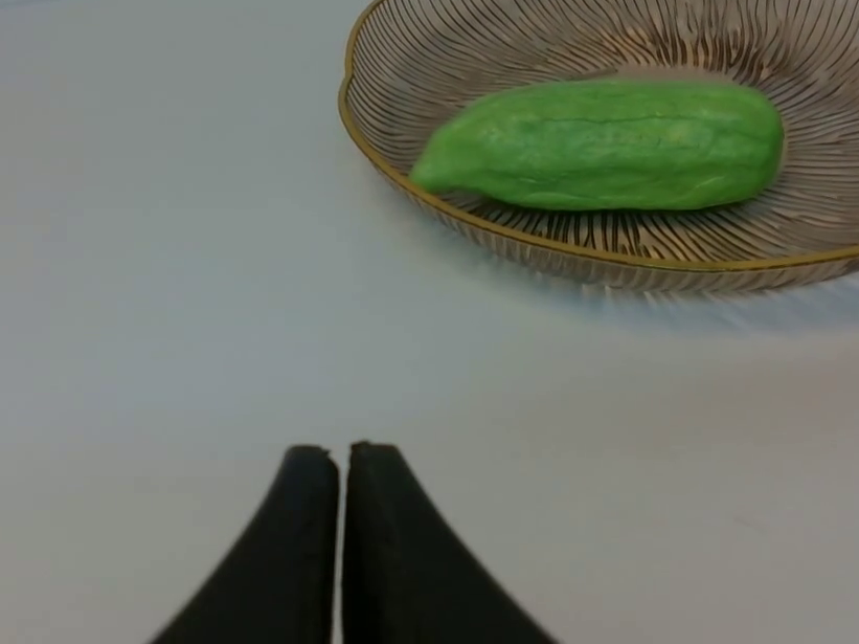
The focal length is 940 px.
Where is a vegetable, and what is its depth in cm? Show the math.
Position in the image: (606, 145)
Endpoints: (426, 144), (783, 141)
Size in pixels = sqrt((783 - 426)**2 + (144 - 141)**2) = 357 px
Physical size ~ 12.0 cm
Distance = focal length * physical size / size in pixels = 940 * 12.0 / 357 = 31.6 cm
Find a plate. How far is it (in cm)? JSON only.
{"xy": [852, 16], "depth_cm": 39.3}
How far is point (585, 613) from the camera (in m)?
0.24
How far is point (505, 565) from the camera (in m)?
0.26
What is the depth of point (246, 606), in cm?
7.8
